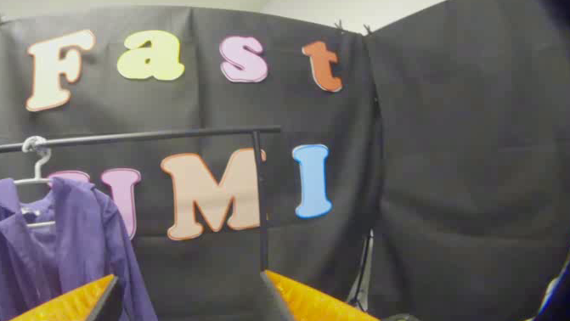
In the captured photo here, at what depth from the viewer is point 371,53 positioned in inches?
50.99

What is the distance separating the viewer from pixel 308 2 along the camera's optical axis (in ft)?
5.645

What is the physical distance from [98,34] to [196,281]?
1089mm

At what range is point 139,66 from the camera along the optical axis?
78.8cm

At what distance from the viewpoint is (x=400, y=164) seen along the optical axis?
115.4 centimetres

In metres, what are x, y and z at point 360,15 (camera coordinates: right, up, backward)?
(0.535, 0.936, -1.375)

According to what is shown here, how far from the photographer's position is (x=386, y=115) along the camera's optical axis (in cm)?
123.2

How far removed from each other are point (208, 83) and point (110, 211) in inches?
24.05

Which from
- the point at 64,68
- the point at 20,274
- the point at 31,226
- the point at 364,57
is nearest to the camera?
the point at 20,274

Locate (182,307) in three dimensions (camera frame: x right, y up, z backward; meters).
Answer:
(-0.315, -0.597, -0.782)

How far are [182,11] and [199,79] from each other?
380 millimetres

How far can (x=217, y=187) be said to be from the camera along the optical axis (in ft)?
2.810

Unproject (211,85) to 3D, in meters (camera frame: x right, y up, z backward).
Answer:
(-0.245, 0.305, -0.908)

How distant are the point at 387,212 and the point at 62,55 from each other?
1521 mm

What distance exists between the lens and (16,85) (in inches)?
21.59

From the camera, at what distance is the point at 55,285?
13.58 inches

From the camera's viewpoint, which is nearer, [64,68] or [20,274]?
[20,274]

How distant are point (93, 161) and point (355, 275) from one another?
1314 millimetres

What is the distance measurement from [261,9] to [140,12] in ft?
5.618

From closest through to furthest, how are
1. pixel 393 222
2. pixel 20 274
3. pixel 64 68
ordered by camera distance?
1. pixel 20 274
2. pixel 64 68
3. pixel 393 222

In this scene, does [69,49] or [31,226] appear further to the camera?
[69,49]

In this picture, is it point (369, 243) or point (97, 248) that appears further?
point (369, 243)

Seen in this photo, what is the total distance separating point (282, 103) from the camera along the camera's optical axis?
102.9cm
